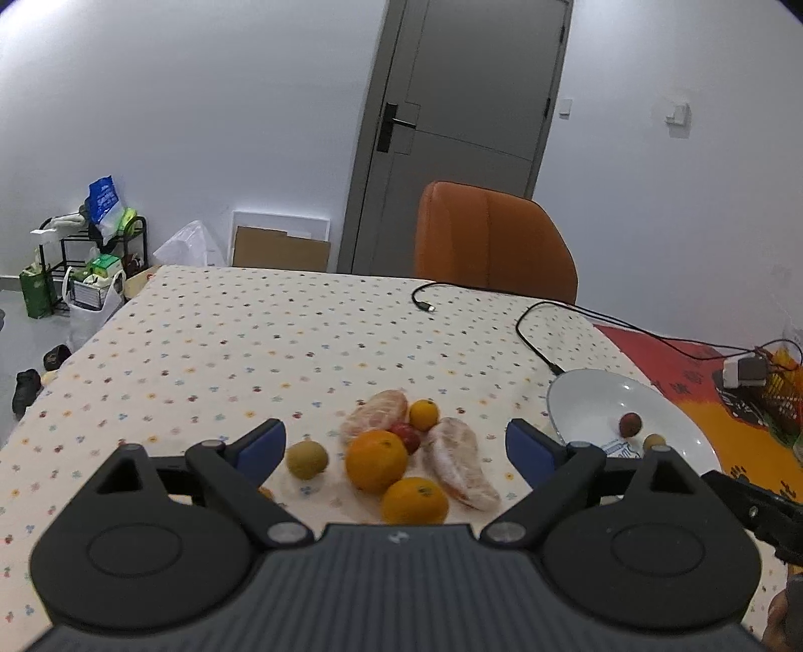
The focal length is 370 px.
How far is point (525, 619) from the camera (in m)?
0.038
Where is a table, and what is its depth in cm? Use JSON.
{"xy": [251, 351], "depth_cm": 34.0}
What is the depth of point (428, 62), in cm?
132.9
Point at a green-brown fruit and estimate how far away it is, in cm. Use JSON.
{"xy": [306, 459], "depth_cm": 22.1}
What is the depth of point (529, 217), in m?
0.789
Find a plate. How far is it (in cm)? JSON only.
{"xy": [592, 401], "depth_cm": 34.4}
